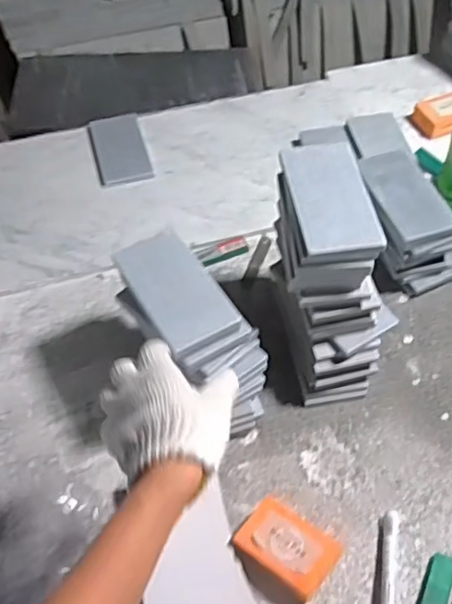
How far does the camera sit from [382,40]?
200.4 cm

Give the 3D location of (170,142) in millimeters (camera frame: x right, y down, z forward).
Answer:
(-85, -247, 989)

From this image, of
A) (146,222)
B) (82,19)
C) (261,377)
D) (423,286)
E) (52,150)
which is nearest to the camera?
(261,377)

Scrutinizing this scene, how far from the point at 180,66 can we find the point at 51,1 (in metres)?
0.73

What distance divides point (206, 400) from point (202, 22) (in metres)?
1.76

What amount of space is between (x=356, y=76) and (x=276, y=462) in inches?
28.53

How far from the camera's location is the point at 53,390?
2.397ft

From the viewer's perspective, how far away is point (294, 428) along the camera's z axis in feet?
2.19

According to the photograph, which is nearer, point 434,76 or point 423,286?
point 423,286

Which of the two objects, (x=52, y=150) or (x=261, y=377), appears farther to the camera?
(x=52, y=150)

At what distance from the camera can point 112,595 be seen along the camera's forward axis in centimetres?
30.9

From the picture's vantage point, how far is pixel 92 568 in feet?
1.03

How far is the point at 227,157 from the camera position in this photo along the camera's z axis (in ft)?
3.17

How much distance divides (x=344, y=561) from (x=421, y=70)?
85.4 centimetres

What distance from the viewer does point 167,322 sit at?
0.60 meters

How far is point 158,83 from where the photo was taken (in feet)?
4.57

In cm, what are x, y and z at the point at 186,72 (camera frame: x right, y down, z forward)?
(-8.2, -50.2, 140.3)

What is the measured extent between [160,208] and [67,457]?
39.8 centimetres

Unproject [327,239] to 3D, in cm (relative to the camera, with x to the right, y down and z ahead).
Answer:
(9.8, -5.7, 56.7)

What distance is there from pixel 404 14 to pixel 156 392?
192.8 cm

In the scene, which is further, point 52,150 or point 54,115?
point 54,115

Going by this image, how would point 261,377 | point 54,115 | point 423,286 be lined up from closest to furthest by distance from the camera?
point 261,377
point 423,286
point 54,115

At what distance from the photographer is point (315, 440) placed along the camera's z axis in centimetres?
65.9
